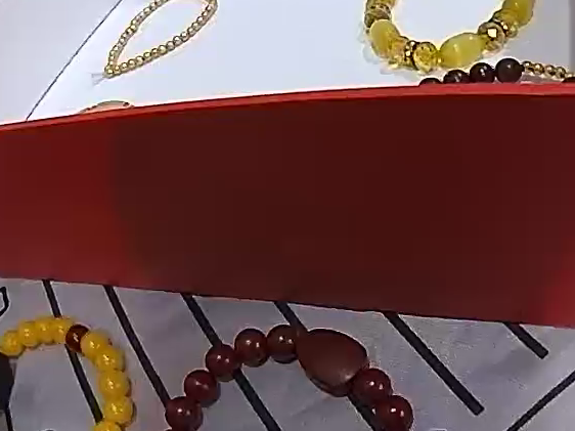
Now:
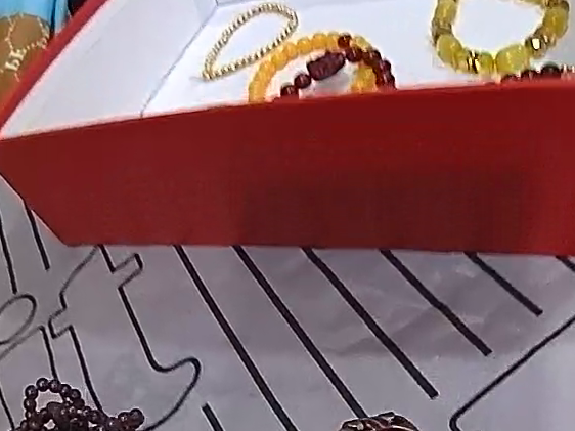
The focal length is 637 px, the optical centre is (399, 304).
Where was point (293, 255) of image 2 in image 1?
[171, 303]
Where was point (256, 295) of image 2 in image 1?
[124, 354]
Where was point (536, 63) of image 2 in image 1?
[491, 57]
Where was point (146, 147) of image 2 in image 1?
out of view
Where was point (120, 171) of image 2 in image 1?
out of view
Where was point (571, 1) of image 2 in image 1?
out of view
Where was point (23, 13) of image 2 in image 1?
out of view
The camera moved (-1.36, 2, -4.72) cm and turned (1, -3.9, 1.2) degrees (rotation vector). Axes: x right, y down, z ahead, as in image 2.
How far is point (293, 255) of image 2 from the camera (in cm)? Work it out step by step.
In image 1: (171, 303)
Lens distortion: too large to triangulate
Depth ≈ 21.3 cm
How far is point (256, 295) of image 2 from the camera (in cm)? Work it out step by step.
In image 1: (124, 354)
Lens distortion: too large to triangulate
Depth ≈ 20.8 cm
